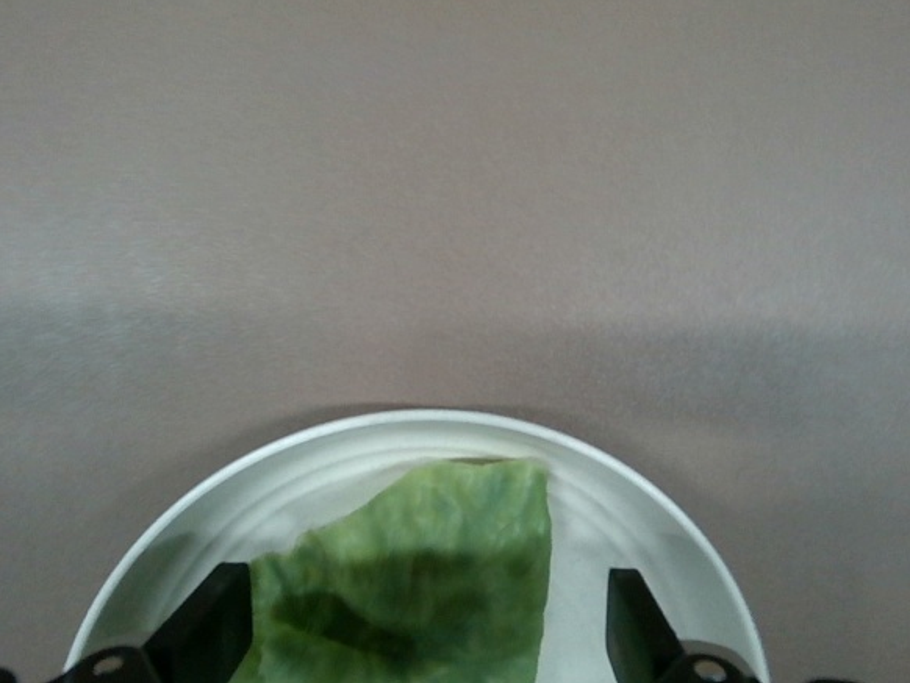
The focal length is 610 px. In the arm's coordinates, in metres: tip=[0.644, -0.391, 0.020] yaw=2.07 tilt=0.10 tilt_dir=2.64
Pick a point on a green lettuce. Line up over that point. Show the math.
Green lettuce: at (397, 619)
Spot straight below the gripper: (429, 591)
Offset right in the image ~ -0.009 m
Offset up in the image ~ -0.008 m
Image right, in the arm's axes = (cos(yaw), sin(yaw)) = (cos(2.07), sin(2.07)) = (-0.479, 0.878)
Image up, in the arm's axes = (-sin(yaw), cos(yaw)) = (-0.878, -0.479)
Move = offset right * image right + offset up * image up = -0.009 * (-0.479, 0.878) + (-0.008) * (-0.878, -0.479) = (0.011, -0.004) m
Target = tip + move = (0.644, -0.391) + (0.011, -0.004) = (0.655, -0.395) m
Length of the move = sqrt(0.011**2 + (-0.004)**2) = 0.012 m
Lined up before moving (within 0.02 m)? 0.012 < 0.02, so yes
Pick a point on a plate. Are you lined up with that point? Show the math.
Plate: at (318, 474)
Spot straight below the gripper: (429, 591)
Offset right in the image ~ -0.030 m
Offset up in the image ~ 0.033 m
Image right, in the arm's axes = (cos(yaw), sin(yaw)) = (cos(2.07), sin(2.07)) = (-0.479, 0.878)
Image up, in the arm's axes = (-sin(yaw), cos(yaw)) = (-0.878, -0.479)
Move = offset right * image right + offset up * image up = -0.030 * (-0.479, 0.878) + 0.033 * (-0.878, -0.479) = (-0.015, -0.042) m
Target = tip + move = (0.644, -0.391) + (-0.015, -0.042) = (0.629, -0.433) m
Length of the move = sqrt((-0.015)**2 + (-0.042)**2) = 0.045 m
Lined up (within 0.02 m)? 0.045 >= 0.02, so no
